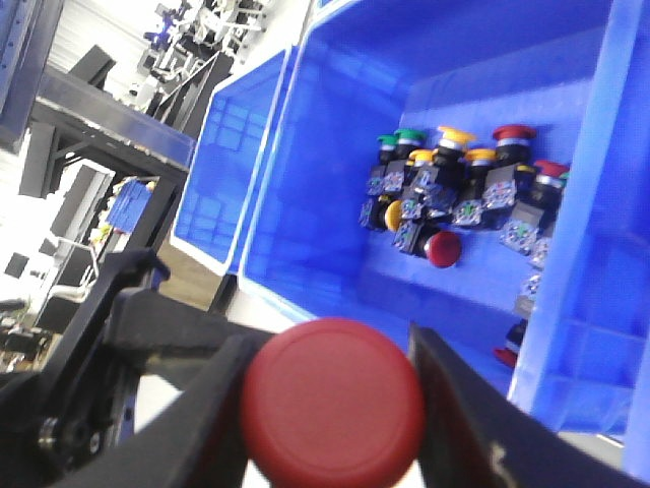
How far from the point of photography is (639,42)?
227 mm

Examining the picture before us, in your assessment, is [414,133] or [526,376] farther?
[414,133]

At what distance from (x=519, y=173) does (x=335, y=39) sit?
0.282 m

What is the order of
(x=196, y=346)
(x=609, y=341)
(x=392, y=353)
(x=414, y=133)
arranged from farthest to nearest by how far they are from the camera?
(x=414, y=133)
(x=609, y=341)
(x=196, y=346)
(x=392, y=353)

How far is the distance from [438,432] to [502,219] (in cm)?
41.4

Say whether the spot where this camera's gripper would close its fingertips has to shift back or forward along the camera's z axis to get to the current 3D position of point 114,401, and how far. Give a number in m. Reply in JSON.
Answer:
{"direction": "forward", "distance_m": 0.042}

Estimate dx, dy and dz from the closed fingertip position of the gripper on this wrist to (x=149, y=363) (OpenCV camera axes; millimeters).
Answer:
(-58, 10, 43)

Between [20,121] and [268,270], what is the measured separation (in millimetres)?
507

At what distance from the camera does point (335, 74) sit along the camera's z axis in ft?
2.029

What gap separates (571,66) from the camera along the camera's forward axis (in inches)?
17.67

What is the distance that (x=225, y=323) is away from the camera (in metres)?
0.165

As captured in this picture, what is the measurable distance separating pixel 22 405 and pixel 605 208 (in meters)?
0.232

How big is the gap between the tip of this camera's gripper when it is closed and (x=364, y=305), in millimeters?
515

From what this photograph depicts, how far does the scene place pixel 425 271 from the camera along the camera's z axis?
0.549 metres

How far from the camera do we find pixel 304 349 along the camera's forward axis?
106 millimetres

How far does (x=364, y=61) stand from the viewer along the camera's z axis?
623 mm

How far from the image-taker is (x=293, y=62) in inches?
25.53

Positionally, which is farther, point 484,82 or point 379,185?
point 379,185

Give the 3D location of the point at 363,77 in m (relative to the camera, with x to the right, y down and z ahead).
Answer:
(0.052, -0.196, 0.635)

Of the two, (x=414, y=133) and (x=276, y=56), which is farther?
(x=276, y=56)

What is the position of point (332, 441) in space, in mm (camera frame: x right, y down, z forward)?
(2, 39, 95)

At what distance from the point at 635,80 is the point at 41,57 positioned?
91.2 cm

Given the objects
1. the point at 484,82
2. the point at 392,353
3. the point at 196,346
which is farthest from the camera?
the point at 484,82

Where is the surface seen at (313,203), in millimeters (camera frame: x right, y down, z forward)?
(-11, -35, 619)

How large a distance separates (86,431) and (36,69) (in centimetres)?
87.1

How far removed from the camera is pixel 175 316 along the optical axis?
16.6 centimetres

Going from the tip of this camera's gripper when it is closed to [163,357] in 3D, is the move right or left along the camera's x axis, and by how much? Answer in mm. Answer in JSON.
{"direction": "left", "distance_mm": 53}
